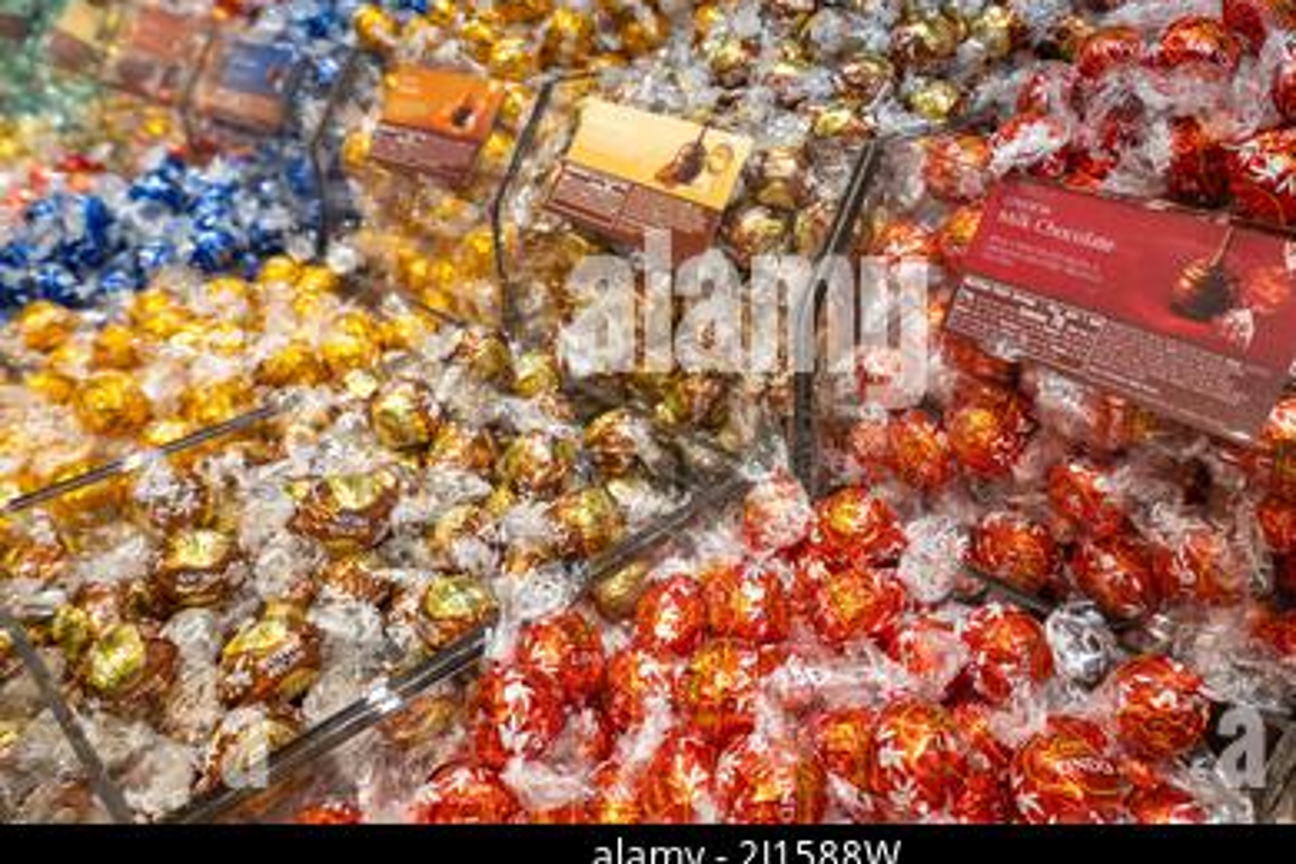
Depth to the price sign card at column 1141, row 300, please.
Approximately 434 millimeters.
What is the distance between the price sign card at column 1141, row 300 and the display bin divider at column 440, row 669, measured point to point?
Approximately 261 millimeters.
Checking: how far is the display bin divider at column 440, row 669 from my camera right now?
Approximately 471 millimeters.
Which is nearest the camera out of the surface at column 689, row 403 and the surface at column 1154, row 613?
The surface at column 1154, row 613.
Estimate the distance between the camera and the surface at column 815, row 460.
Approximately 554 millimeters.
